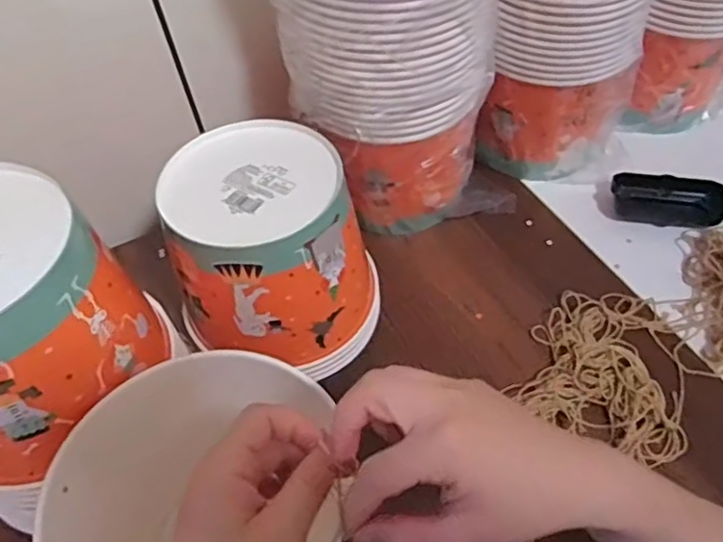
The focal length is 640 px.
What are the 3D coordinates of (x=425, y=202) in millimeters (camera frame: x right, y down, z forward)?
(61, -64, 601)

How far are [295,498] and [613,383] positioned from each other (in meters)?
0.310

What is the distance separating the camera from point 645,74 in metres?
0.638

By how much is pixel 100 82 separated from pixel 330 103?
9.77 inches

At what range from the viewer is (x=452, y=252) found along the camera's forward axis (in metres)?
0.615

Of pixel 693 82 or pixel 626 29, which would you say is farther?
pixel 693 82

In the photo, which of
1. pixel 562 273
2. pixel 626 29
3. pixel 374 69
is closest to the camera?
pixel 374 69

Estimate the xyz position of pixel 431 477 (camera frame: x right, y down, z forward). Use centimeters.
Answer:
(3.0, 8.7, 27.0)

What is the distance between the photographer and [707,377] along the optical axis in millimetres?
513

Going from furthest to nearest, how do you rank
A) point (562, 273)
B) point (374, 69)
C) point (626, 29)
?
point (562, 273) > point (626, 29) > point (374, 69)

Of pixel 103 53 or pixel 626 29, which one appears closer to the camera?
pixel 626 29

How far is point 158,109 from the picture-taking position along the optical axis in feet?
2.100

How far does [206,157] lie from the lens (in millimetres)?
498

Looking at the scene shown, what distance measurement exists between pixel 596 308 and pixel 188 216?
34.9cm

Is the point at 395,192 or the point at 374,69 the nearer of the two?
the point at 374,69

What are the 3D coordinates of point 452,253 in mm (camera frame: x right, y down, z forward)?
(89, -17, 614)

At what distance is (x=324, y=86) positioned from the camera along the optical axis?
19.39 inches

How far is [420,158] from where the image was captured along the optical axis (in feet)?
1.801

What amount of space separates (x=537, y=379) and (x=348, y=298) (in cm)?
16.8

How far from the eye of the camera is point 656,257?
0.597m

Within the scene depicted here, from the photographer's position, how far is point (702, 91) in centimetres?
65.5

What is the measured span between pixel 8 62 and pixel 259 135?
240mm

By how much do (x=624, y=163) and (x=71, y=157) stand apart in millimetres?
560
